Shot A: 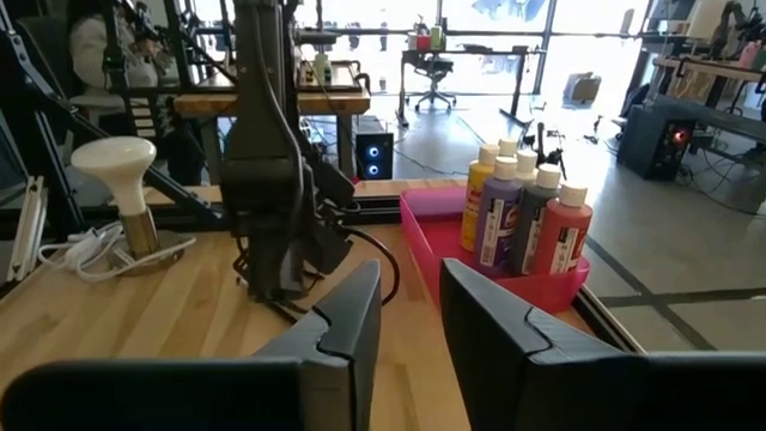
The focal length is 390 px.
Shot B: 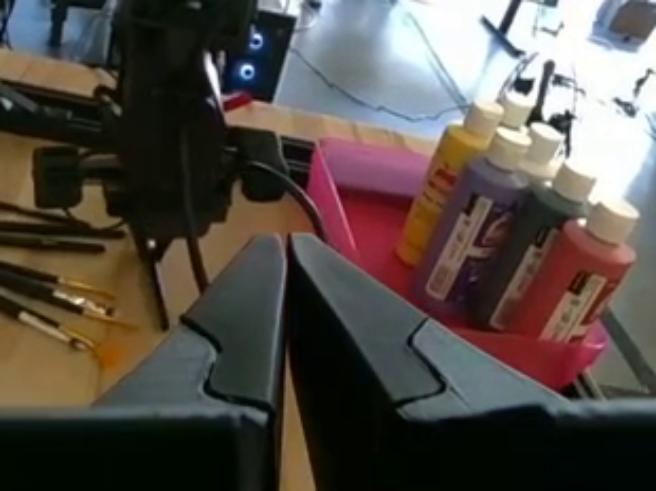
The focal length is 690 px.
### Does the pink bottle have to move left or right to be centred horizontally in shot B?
left

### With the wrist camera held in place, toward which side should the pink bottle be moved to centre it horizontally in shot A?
left

